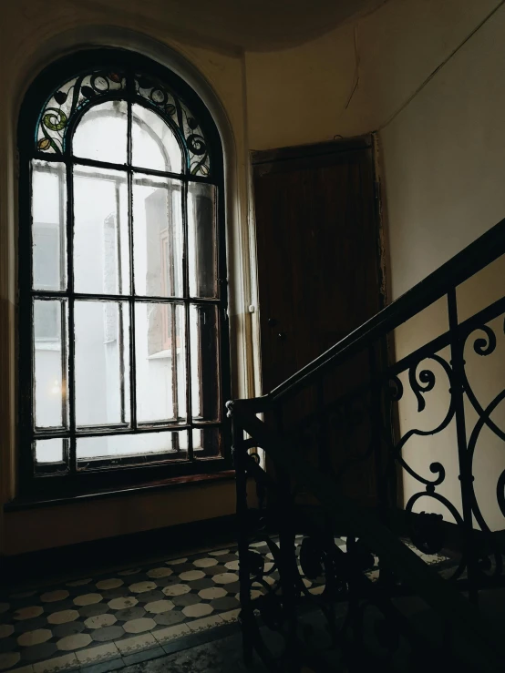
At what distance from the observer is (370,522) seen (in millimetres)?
1199

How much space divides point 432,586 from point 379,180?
9.93 feet

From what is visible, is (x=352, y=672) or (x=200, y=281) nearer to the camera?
(x=352, y=672)

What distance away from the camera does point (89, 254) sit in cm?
341

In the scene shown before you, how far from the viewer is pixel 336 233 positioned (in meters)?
3.54

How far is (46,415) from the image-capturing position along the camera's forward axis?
3207mm

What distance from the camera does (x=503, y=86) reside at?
2652 mm

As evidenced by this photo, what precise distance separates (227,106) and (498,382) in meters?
2.55

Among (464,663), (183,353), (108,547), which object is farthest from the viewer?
(183,353)

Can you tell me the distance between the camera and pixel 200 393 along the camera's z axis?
12.0 ft

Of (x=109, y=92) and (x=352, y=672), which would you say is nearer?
(x=352, y=672)

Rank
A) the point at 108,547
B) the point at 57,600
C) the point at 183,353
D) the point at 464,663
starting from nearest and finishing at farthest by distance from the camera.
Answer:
the point at 464,663, the point at 57,600, the point at 108,547, the point at 183,353

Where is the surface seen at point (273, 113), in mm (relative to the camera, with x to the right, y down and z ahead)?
(150, -1560, 3789)

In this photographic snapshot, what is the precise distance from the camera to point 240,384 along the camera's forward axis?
3.72 metres

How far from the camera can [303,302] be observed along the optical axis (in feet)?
11.5

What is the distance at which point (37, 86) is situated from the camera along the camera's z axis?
3.36 meters

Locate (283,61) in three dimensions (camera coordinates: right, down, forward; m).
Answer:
(0.22, -1.94, 3.83)

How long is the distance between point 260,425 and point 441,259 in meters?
1.88

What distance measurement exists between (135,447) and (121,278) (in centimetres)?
108

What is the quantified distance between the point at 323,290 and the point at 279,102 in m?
1.40

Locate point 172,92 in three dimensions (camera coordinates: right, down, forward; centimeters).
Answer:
(-55, -169, 375)

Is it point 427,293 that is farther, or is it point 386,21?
point 386,21

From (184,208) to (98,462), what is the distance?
1761mm
